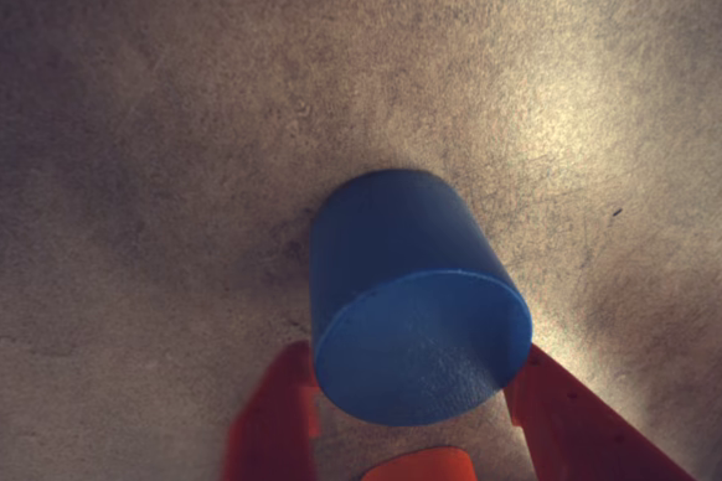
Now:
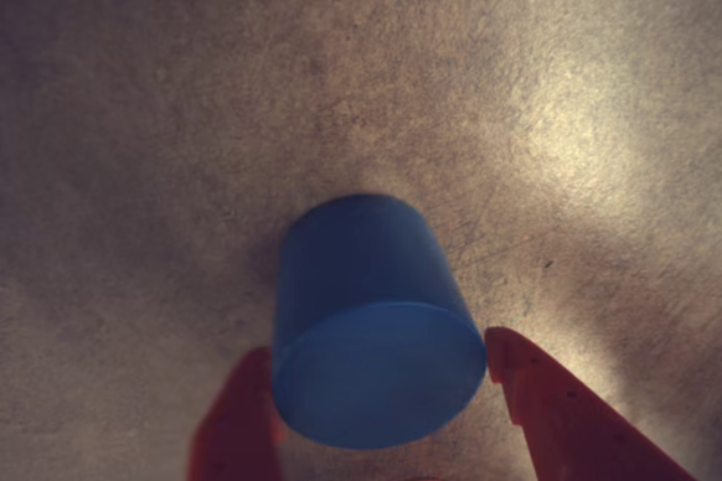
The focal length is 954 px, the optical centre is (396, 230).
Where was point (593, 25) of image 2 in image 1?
out of view
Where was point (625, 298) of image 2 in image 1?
[686, 259]
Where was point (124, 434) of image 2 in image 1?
[142, 369]
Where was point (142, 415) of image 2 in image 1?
[164, 349]
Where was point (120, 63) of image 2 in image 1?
out of view
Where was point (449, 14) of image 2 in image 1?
out of view
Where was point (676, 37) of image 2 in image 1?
out of view
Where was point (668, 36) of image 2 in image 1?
out of view
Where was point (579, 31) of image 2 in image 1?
out of view
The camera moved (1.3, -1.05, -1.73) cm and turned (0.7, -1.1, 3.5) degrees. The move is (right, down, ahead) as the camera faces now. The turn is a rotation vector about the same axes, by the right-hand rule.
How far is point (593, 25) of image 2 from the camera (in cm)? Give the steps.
In image 1: out of view, so can't triangulate
Estimated depth: about 13.8 cm
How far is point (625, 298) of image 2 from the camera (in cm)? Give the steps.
In image 1: (686, 259)
Lens distortion: small
Corrected for the turn = (686, 259) rotated by (-0.7, 1.1, -3.5) degrees = (708, 252)
Shift in x = 708 - 625 = 83 px
Pixels from centre = 708 - 396 = 312 px
Depth = (focal length * move right - pixels from centre * move ahead) / shift = (954 * 1.3 - 312 * (-1.73)) / 83 = (1240.2 - (-539.76)) / 83 = 1779.96 / 83 = 21.4 cm
